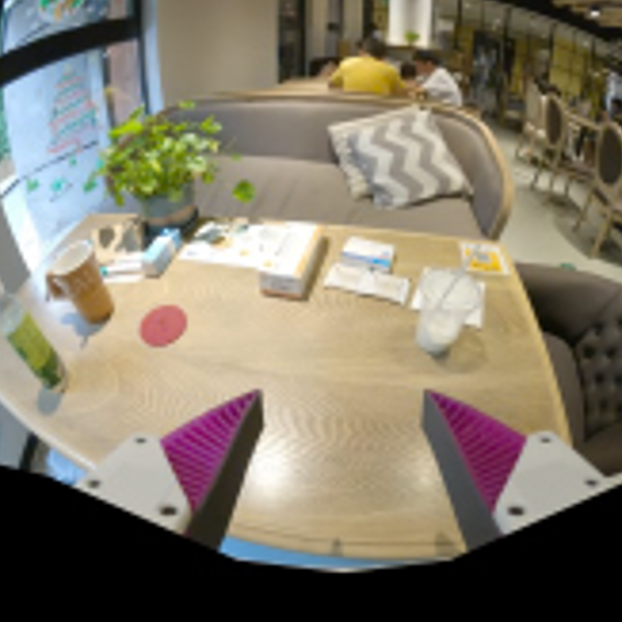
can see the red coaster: Yes
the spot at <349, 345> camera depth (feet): 1.6
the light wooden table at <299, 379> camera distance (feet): 1.5
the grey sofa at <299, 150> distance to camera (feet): 4.9
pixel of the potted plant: <162, 158>
